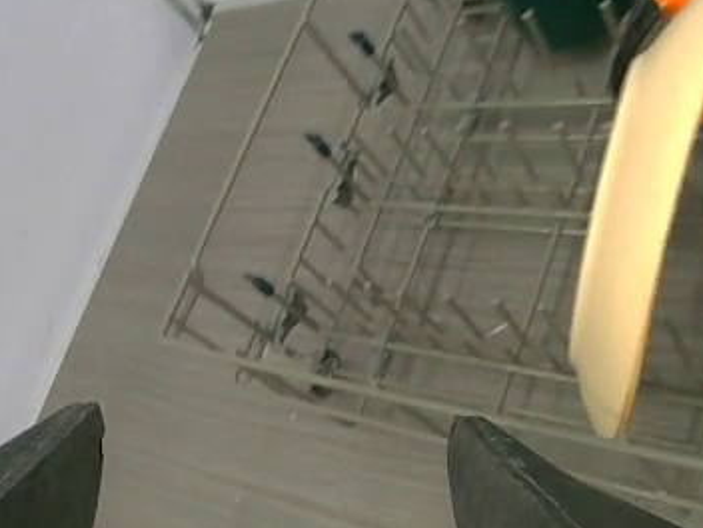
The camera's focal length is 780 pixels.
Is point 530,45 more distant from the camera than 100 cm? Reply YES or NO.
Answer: NO
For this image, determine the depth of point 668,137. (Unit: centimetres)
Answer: 26.8 cm
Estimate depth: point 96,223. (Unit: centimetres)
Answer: 84.1 cm
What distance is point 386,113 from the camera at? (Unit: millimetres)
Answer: 658 mm
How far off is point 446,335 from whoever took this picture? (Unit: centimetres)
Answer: 52.8 cm
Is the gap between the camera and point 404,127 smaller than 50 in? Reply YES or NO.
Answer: YES
